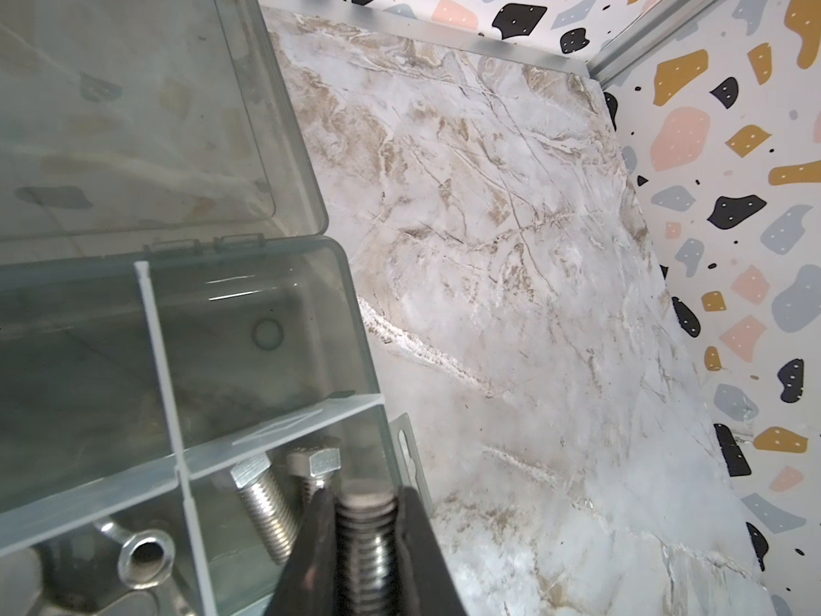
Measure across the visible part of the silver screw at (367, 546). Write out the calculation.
Real span ≈ 1.2 cm
Edge pixels: (337, 548), (396, 546)
Span in the image = √((396 - 337)² + (548 - 546)²) = 59 px
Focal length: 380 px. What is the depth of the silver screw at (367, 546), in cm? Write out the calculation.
Distance from the camera = focal length · real span / span in the image = 380 · 1.2 / 59 = 7.7 cm
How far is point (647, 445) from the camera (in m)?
0.313
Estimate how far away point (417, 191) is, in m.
0.252
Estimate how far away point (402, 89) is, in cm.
26.7
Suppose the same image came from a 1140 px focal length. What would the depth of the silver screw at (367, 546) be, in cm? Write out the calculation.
Distance from the camera = focal length · real span / span in the image = 1140 · 1.2 / 59 = 23.2 cm
